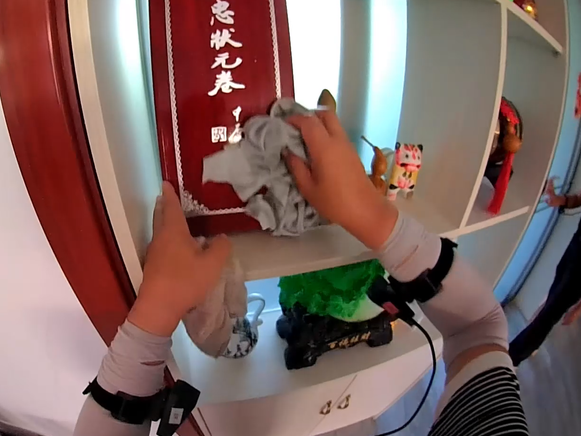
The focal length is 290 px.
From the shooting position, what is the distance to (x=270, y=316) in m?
0.723

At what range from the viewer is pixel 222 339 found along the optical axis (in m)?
0.322

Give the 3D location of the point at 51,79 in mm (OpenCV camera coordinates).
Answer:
(-167, -101, 140)

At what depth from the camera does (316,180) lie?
0.298 metres

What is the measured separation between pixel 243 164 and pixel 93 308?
0.829 ft

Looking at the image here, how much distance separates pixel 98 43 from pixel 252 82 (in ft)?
0.658

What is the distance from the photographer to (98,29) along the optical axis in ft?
0.801

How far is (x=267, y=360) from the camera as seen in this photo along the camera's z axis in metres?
0.623

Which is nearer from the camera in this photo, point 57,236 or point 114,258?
point 57,236

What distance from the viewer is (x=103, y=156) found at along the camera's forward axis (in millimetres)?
198

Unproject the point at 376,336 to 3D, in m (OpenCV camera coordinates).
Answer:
(0.229, 0.295, 0.677)

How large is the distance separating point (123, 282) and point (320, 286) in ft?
1.192

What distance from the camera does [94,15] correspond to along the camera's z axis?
0.238m

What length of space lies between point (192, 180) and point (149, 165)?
7.5 cm

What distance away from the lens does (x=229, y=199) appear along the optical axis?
35.5 centimetres

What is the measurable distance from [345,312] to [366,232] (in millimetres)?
309

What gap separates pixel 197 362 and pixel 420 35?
81.0 centimetres

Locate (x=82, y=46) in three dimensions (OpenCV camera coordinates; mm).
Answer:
(-144, -126, 144)

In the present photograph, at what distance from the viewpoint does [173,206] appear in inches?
11.77
